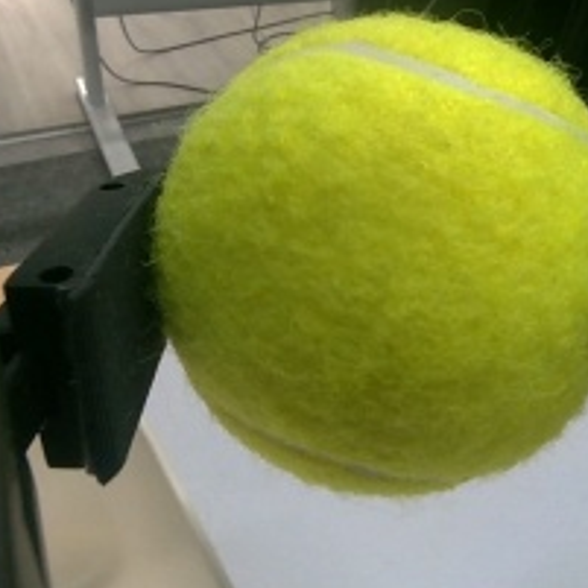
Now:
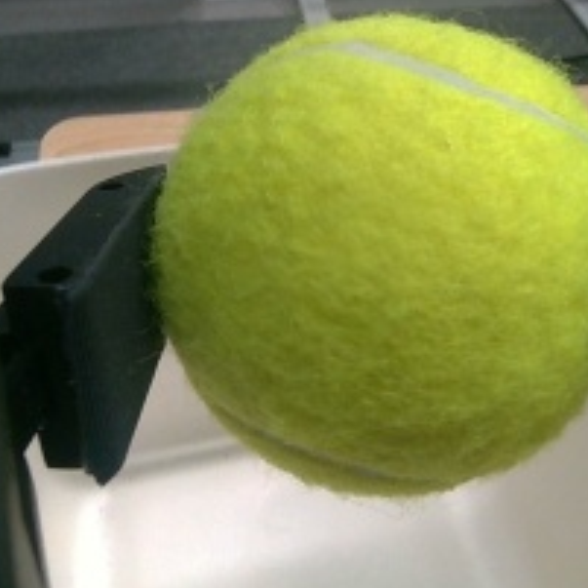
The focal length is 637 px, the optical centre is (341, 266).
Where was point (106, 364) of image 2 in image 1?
on the gripper
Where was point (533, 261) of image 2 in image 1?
moved
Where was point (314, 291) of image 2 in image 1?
moved
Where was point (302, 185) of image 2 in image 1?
moved
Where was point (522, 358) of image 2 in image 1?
moved
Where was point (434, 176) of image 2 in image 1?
moved
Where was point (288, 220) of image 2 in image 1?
moved
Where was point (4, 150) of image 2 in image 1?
out of view
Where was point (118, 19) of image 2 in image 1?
out of view
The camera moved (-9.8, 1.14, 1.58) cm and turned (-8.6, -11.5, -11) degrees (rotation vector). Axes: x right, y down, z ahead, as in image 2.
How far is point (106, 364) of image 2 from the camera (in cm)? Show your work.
Same point in image 1: it moves with the camera, so can't triangulate
Depth by eye ≈ 8.2 cm
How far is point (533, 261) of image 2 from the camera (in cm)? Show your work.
Same point in image 1: it moved, so can't triangulate
Depth by eye ≈ 7.8 cm
